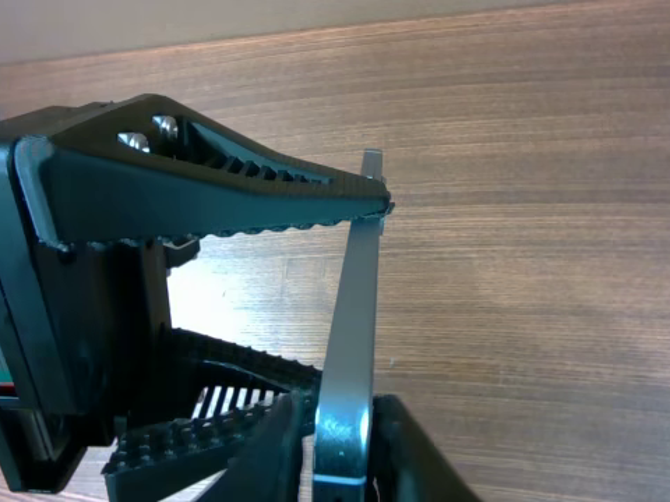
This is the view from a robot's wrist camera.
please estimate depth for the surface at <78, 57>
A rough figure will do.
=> 600 mm
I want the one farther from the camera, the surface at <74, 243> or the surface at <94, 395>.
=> The surface at <94, 395>
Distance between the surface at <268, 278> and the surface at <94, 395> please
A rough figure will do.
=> 309 mm
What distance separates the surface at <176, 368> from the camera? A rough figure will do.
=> 164 mm
